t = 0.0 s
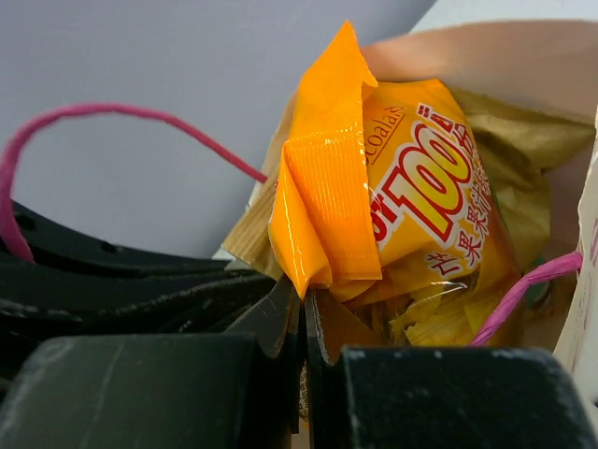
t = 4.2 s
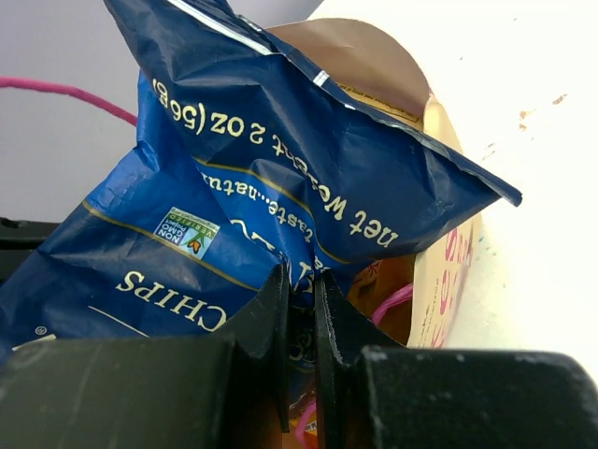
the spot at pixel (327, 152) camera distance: 11.3 cm
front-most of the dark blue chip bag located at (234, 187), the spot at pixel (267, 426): The spot at pixel (267, 426)
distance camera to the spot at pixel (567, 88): 35.0 cm
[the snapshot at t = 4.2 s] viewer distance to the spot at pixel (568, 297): 32.3 cm
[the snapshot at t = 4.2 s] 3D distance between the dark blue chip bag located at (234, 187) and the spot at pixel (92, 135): 43.5 cm
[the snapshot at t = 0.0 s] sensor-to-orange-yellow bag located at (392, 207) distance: 13.2 cm
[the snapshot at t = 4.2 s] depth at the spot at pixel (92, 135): 46.4 cm
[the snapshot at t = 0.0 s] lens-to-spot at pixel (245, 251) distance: 15.1 cm
